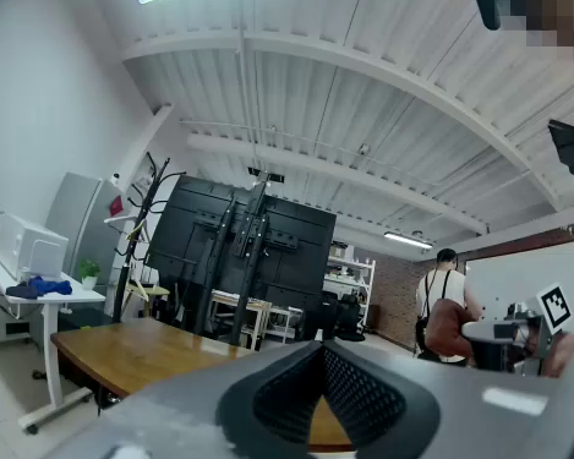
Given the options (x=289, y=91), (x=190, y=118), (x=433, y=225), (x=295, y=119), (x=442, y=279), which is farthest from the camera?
(x=433, y=225)

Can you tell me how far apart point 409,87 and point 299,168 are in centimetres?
177.9

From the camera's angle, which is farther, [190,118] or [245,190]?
[190,118]

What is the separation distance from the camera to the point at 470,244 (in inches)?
103.04

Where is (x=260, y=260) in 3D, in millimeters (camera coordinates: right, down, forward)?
(-171, 191, 1151)

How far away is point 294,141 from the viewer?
242.4 centimetres

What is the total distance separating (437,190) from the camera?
2.251 meters

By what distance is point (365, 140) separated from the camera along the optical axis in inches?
77.96

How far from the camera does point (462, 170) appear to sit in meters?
1.694

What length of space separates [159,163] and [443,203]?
4.399 m

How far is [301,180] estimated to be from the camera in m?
3.203

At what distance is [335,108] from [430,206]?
2096 mm

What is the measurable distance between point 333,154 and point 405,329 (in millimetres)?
4493

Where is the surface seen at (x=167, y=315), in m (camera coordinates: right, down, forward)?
(-1.695, 1.136, 2.226)

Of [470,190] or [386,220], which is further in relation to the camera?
[386,220]

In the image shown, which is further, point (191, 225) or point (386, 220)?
point (386, 220)

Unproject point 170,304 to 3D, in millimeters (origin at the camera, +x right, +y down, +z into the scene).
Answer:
(-1605, 971, 2233)

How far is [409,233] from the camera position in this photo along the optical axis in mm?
3654

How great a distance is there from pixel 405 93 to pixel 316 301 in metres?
1.902

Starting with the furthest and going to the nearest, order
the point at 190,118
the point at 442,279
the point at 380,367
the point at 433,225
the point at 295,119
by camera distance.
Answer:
1. the point at 433,225
2. the point at 190,118
3. the point at 295,119
4. the point at 442,279
5. the point at 380,367

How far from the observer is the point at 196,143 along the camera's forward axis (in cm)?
271.3

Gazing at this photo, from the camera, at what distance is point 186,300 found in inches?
67.59

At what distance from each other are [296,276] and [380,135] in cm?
182.8
